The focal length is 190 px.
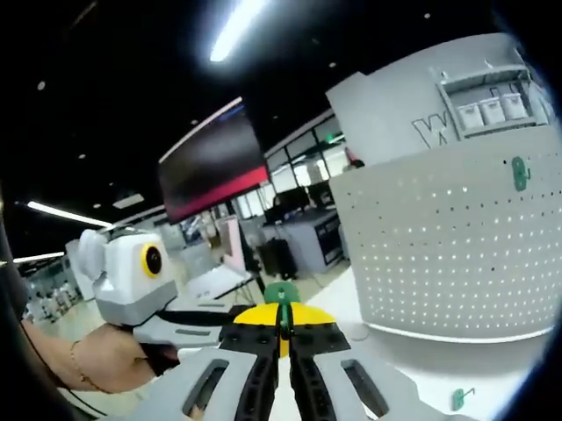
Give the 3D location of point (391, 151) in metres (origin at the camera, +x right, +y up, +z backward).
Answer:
(1.508, 0.931, -2.202)

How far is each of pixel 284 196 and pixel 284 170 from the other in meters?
2.061

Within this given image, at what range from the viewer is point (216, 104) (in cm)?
223.4

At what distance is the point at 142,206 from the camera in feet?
15.917

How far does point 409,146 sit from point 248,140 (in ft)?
8.006

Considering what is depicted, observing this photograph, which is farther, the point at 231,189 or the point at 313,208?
the point at 313,208

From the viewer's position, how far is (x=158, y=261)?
12.3 cm

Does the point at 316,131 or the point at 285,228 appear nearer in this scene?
the point at 285,228

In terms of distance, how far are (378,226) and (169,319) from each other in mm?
324

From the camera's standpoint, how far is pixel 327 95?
8.372 ft

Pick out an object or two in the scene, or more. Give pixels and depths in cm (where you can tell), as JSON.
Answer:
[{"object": "pegboard", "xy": [449, 254]}, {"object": "small green mounting plate", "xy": [281, 291], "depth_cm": 11.8}, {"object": "white table", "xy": [421, 367]}]

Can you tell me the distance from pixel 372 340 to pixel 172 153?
39.49 inches

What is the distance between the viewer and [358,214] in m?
0.322

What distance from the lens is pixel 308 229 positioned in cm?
246.2

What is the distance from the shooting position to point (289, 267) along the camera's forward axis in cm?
263.6

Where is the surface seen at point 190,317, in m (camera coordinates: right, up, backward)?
(-0.080, -0.086, -0.128)

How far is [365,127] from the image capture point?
233.5 cm

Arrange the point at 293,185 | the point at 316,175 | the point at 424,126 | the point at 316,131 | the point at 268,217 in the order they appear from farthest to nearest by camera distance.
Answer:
the point at 293,185
the point at 316,175
the point at 316,131
the point at 268,217
the point at 424,126
